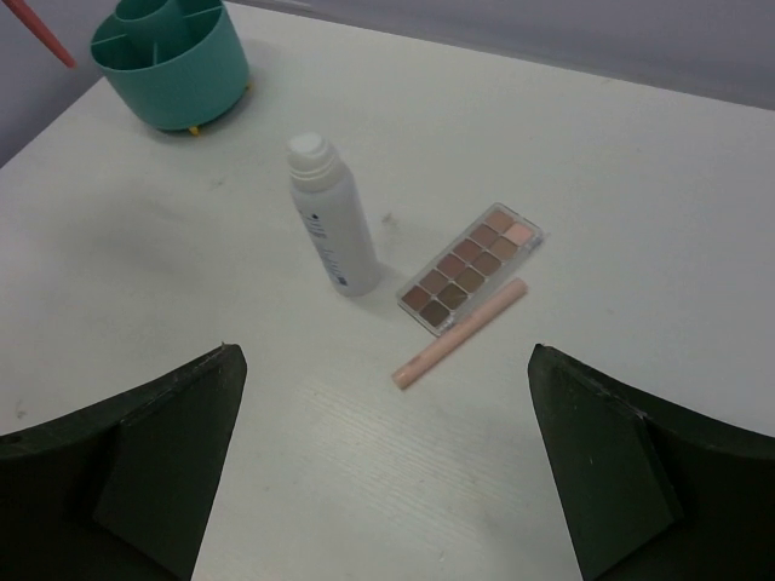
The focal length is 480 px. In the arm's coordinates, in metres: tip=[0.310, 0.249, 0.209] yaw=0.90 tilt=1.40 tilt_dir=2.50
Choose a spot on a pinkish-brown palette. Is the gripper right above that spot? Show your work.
Pinkish-brown palette: at (480, 259)
Spot straight below the gripper: (429, 474)
Offset right in the image ≈ 0.050 m
Offset up in the image ≈ 0.170 m
Image right, in the arm's axes = (cos(yaw), sin(yaw)) = (cos(0.90), sin(0.90)) = (0.622, 0.783)
Image up, in the arm's axes = (-sin(yaw), cos(yaw)) = (-0.783, 0.622)
Move = offset right × image right + offset up × image up = 0.050 × (0.622, 0.783) + 0.170 × (-0.783, 0.622) = (-0.102, 0.145) m
Goal = tip + move = (0.310, 0.249) + (-0.102, 0.145) = (0.208, 0.394) m
Length of the move = √((-0.102)² + 0.145²) = 0.177 m
Lined up (within 0.02 m)? 0.177 ≥ 0.02, so no
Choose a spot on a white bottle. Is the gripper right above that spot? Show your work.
White bottle: at (323, 190)
Spot straight below the gripper: (429, 474)
Offset right in the image ≈ -0.051 m
Offset up in the image ≈ 0.147 m
Image right, in the arm's axes = (cos(yaw), sin(yaw)) = (cos(0.90), sin(0.90)) = (0.622, 0.783)
Image up, in the arm's axes = (-sin(yaw), cos(yaw)) = (-0.783, 0.622)
Move = offset right × image right + offset up × image up = -0.051 × (0.622, 0.783) + 0.147 × (-0.783, 0.622) = (-0.147, 0.052) m
Goal = tip + move = (0.310, 0.249) + (-0.147, 0.052) = (0.163, 0.301) m
Length of the move = √((-0.147)² + 0.052²) = 0.156 m
Lined up (within 0.02 m)? 0.156 ≥ 0.02, so no
